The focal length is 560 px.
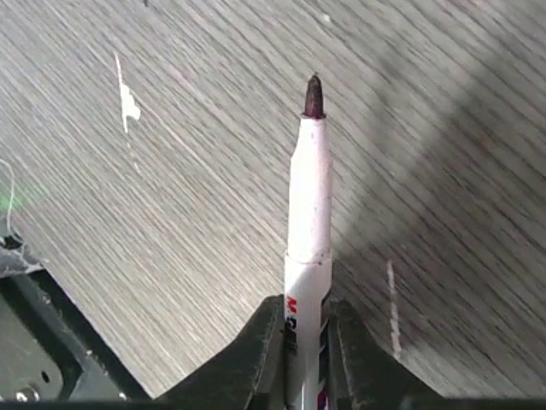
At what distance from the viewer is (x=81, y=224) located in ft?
0.702

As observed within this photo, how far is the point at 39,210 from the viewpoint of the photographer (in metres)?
0.230

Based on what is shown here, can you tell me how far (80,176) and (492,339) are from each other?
150 millimetres

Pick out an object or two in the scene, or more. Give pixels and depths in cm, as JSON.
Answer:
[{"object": "uncapped marker", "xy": [308, 210], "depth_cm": 11.1}]

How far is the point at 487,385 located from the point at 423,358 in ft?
0.054

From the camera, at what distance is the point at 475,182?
11.5 centimetres

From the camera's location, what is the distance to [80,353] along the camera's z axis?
9.51 inches

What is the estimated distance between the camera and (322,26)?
128mm

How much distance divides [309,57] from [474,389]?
8.8cm

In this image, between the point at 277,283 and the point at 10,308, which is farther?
the point at 10,308

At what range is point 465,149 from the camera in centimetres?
11.5

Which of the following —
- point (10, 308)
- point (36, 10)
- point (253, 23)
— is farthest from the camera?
point (10, 308)

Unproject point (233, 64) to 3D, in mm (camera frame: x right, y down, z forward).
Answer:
(-10, -36, 147)

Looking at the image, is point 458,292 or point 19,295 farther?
point 19,295

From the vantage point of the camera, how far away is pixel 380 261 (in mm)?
135

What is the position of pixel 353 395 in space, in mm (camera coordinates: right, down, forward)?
(12, 28, 80)

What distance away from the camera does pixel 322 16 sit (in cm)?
12.8

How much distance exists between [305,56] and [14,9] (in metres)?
0.121
